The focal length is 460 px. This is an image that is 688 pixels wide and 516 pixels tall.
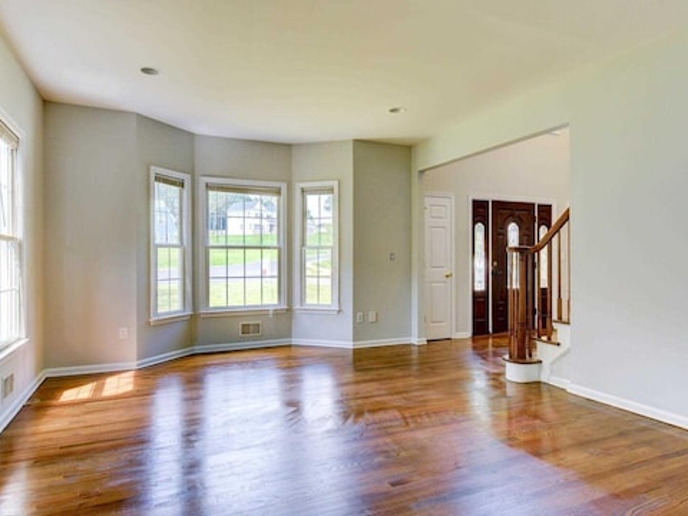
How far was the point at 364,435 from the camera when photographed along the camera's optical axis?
2949 mm

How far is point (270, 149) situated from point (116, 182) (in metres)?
1.94

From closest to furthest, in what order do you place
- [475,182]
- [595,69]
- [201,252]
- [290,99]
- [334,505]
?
[334,505] → [595,69] → [290,99] → [201,252] → [475,182]

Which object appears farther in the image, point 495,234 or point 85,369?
point 495,234

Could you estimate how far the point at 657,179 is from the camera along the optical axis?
313 centimetres

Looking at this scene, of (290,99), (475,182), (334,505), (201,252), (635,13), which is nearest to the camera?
(334,505)

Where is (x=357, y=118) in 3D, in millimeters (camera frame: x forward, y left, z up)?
(4854, -148, 1489)

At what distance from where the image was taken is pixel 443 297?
6407mm

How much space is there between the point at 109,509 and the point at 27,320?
7.86 ft

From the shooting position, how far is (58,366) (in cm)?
445

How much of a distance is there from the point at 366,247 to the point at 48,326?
11.5 ft

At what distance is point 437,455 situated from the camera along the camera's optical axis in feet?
8.69

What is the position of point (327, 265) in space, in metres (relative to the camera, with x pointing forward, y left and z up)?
(5.92, 0.21, -0.10)

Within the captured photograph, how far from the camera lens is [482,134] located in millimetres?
4719

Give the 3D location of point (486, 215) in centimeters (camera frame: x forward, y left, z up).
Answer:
(673, -212, 63)

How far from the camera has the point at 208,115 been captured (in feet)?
15.6

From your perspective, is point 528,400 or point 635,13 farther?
point 528,400

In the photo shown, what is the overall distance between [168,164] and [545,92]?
12.9 ft

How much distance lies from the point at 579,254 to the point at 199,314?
13.6 feet

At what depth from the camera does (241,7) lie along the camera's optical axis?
2.73m

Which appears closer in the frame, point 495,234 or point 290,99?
point 290,99

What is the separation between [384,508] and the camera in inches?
82.1

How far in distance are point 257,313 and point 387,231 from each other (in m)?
1.98
